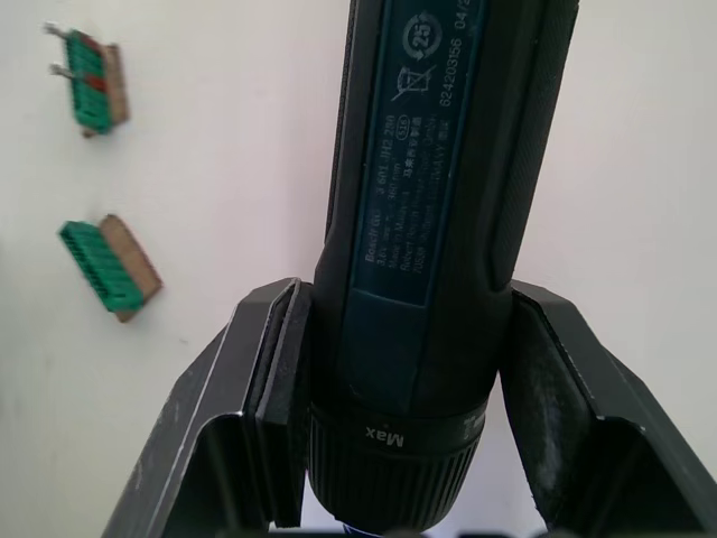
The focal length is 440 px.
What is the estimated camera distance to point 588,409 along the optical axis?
59 mm

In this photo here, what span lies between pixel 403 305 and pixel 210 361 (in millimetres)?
31

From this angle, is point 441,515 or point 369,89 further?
point 441,515

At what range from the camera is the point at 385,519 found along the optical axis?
0.086 m

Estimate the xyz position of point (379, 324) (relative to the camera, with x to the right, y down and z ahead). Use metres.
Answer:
(0.003, 0.010, 0.072)

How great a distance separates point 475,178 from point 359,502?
0.066 metres

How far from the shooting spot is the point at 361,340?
2.90 inches

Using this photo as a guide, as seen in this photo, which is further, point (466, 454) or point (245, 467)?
point (466, 454)

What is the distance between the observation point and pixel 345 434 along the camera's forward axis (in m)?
0.080

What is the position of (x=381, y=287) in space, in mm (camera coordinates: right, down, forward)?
(4, 3, 69)

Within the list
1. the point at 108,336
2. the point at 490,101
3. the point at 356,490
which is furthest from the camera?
the point at 108,336

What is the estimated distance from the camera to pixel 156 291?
7.19 inches

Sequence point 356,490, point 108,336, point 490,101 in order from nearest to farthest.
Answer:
point 490,101 < point 356,490 < point 108,336

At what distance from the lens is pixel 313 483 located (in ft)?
0.311

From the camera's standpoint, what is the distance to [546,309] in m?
0.072

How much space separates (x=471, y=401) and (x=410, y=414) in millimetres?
12

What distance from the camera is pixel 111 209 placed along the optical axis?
196 mm

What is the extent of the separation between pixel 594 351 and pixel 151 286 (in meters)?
0.170

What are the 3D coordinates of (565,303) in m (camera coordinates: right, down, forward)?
(0.036, 0.007, 0.075)

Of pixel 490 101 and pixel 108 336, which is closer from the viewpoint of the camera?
pixel 490 101

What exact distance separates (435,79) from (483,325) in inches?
1.55

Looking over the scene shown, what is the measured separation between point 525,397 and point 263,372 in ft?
0.146

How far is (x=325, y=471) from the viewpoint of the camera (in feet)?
0.285
